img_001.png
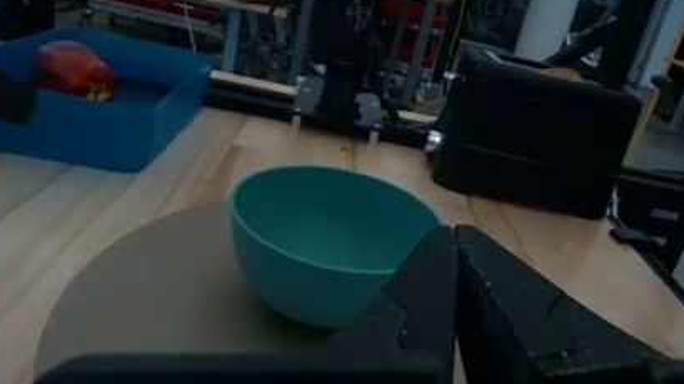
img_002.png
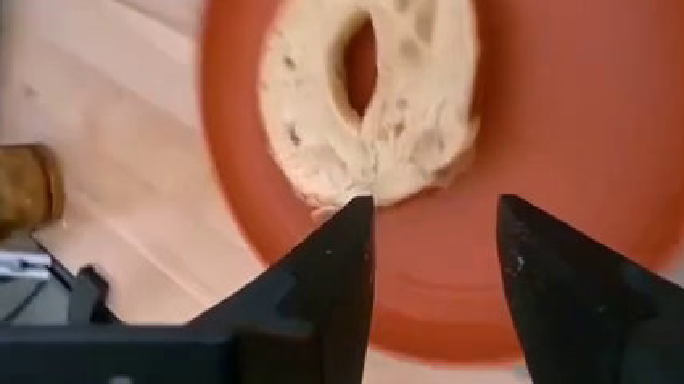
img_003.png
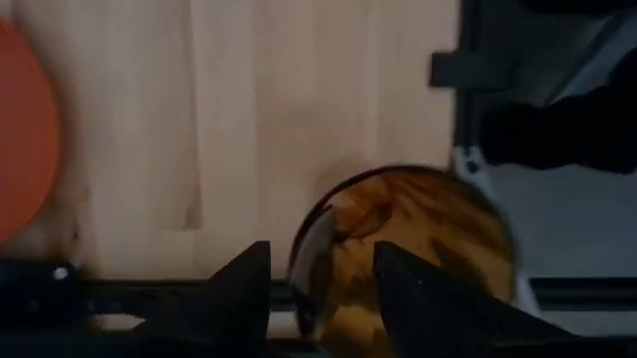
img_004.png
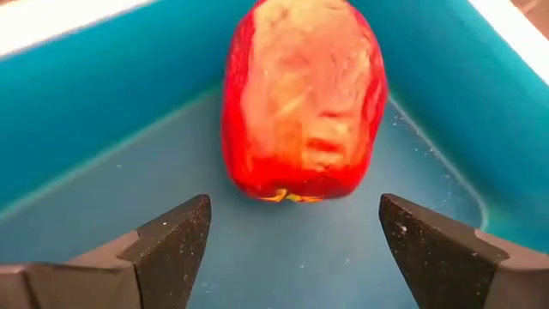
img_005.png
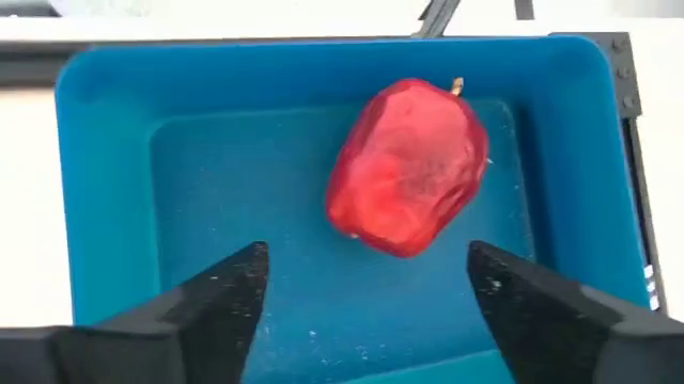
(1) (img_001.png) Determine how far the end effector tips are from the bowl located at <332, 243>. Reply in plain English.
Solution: Measured from the fingertips, the bowl located at <332, 243> is 0.339 m away.
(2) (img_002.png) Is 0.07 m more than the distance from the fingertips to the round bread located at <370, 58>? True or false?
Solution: false
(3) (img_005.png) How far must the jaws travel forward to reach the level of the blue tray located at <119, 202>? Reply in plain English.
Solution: Only counting the approach direction, the blue tray located at <119, 202> is forward of the fingertip plane by 0.065 m.
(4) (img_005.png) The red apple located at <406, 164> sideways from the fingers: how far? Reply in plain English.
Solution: The left/right displacement of the red apple located at <406, 164> relative to the tool tip is 0.020 m right.
